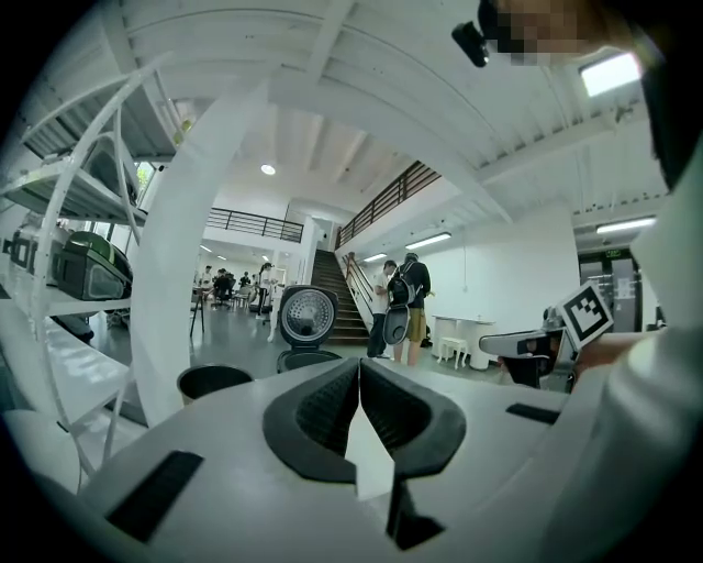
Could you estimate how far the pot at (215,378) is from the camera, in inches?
16.4 in
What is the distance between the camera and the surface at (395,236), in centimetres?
379.7 cm
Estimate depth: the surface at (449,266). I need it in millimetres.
3206 mm
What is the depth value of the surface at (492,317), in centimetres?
225.8 cm
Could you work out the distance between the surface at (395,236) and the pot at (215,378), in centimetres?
391.0 cm
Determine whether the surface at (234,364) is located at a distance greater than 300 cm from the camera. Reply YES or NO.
NO
